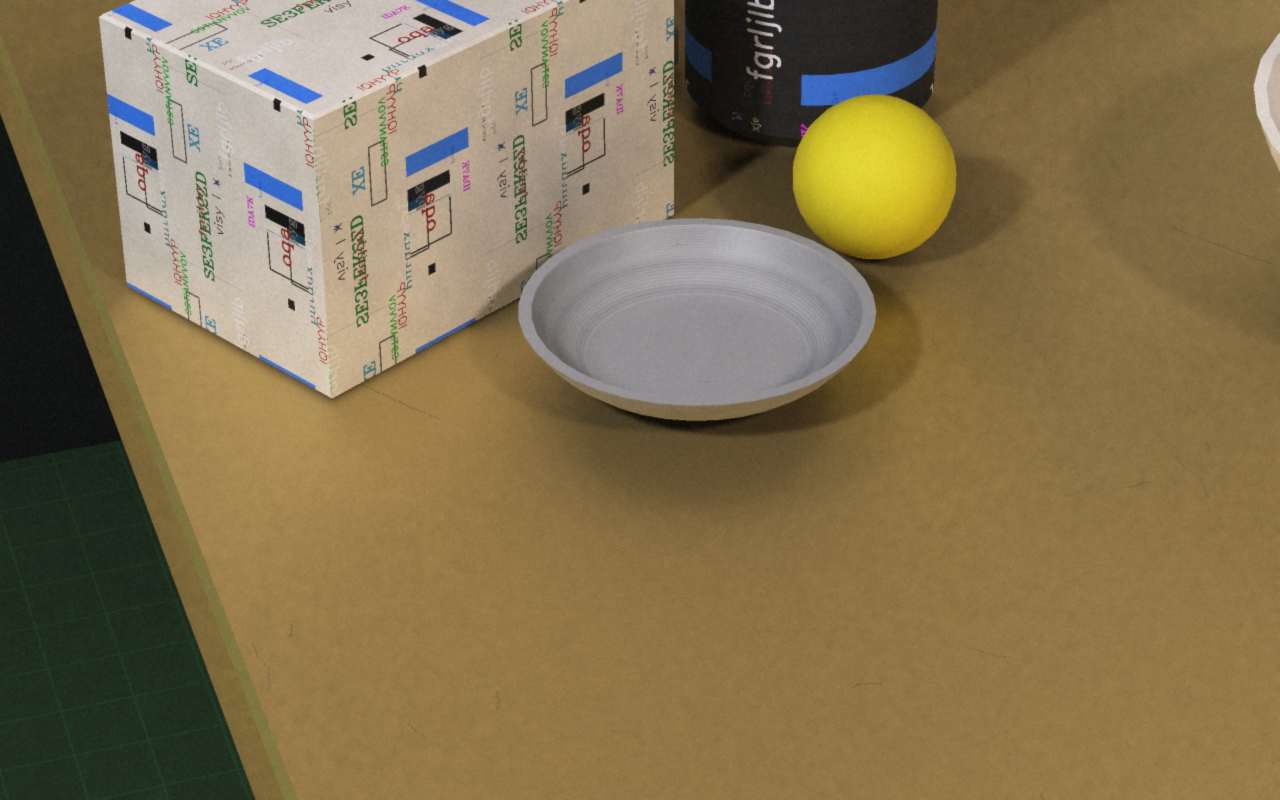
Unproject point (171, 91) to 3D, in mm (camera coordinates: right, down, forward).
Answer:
(-107, -70, 766)

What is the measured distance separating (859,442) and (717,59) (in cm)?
14.7

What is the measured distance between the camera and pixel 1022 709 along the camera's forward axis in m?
0.68

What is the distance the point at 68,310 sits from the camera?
6.883 feet

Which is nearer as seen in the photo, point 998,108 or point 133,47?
point 133,47

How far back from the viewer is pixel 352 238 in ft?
2.48

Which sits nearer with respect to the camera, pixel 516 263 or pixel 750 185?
pixel 516 263

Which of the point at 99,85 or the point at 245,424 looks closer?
the point at 245,424

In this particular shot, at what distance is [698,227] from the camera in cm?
80.6

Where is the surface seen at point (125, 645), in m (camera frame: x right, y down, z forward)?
(-0.303, 0.144, 1.978)

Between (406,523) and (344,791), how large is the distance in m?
0.09

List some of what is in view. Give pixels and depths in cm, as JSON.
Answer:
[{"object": "ball", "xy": [874, 176], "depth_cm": 79.8}, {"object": "bowl", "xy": [697, 317], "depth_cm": 79.4}]

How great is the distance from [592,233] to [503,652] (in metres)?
0.16

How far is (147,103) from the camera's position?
77.5 centimetres

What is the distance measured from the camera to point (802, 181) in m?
0.81

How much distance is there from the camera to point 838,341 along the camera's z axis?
77.4cm

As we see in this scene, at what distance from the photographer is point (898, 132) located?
80.1 centimetres
